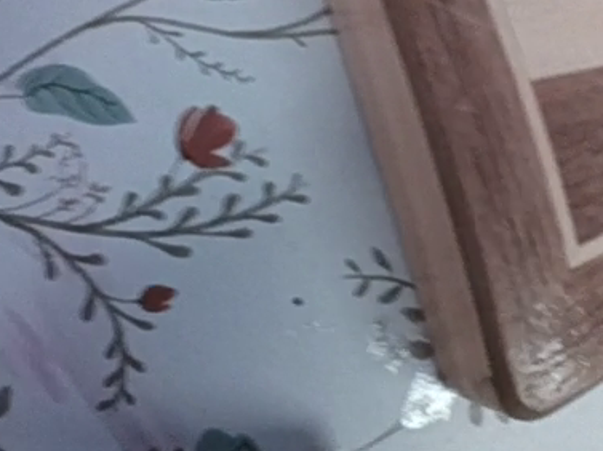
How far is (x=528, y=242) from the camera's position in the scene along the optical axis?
0.083 meters

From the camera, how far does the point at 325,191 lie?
0.336 ft

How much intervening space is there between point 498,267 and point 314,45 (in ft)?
0.183

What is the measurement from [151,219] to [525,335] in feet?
0.219

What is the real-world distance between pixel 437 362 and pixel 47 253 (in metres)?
0.077

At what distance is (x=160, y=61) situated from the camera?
0.097 meters

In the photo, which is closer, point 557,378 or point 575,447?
point 557,378

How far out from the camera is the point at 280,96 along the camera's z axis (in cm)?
10.2

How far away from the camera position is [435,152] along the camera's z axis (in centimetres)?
8.1

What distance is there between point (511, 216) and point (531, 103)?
0.066 ft

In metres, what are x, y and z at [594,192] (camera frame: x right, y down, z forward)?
(0.052, -0.005, 0.087)

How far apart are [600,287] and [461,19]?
5.2 cm

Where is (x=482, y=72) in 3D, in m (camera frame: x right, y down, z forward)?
(0.029, -0.025, 0.083)

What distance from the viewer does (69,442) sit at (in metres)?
0.089

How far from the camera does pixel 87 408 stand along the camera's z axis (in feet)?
0.295

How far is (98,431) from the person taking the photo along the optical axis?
9.0 centimetres

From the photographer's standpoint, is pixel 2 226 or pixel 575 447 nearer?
pixel 2 226

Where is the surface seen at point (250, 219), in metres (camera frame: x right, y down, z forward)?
(-0.009, -0.001, 0.099)

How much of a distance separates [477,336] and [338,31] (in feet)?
0.208

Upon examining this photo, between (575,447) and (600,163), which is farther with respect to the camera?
(575,447)

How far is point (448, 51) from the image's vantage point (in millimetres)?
82
